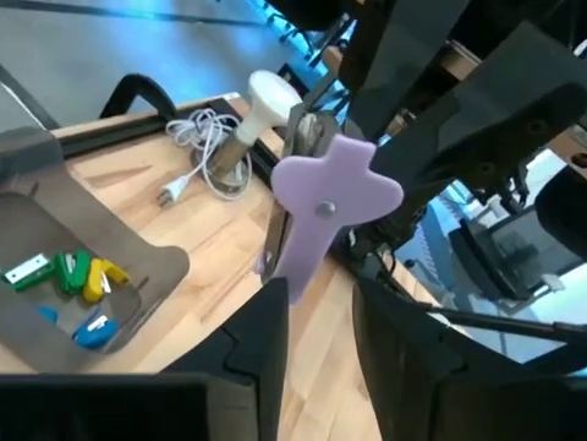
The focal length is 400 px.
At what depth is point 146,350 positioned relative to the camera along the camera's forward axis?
0.382 meters

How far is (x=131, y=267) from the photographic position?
40.6 centimetres

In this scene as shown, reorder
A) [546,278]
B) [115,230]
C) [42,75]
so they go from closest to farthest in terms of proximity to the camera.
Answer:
[115,230], [42,75], [546,278]

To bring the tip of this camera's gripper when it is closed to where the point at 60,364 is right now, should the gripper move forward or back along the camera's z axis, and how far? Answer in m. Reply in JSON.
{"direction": "forward", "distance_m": 0.186}

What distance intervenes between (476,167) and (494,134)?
21 mm

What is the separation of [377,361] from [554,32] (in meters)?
0.113

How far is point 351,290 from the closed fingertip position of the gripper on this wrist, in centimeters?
59.8

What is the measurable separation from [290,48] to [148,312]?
4.577 metres

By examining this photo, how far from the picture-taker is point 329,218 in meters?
0.100

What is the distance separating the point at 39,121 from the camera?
1.573 metres

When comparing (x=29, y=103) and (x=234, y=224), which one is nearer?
(x=234, y=224)

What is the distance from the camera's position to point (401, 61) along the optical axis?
115 millimetres

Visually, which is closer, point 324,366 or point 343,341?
point 324,366

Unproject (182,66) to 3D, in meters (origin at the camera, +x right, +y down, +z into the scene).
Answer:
(-0.736, -1.021, 2.624)

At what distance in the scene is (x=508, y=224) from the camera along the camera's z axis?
2561mm

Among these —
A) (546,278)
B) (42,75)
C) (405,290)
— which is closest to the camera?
(405,290)

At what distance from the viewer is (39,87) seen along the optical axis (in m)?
1.682

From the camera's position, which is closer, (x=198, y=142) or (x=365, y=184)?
(x=365, y=184)

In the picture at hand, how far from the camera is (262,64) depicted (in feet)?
11.903

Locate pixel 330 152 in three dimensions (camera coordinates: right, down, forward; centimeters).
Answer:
(0.9, -1.6, 9.5)

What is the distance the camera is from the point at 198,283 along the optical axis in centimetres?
47.8

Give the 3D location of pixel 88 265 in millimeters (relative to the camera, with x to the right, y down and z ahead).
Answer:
(-196, 43, 374)

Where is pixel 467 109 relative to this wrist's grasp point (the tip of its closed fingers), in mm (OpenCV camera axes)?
(42, -52, 5)

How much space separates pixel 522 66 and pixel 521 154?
0.109ft

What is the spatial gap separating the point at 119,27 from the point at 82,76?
702 millimetres

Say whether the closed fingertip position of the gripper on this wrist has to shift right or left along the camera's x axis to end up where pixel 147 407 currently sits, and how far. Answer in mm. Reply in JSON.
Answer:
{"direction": "left", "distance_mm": 21}

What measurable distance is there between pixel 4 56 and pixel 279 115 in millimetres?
1735
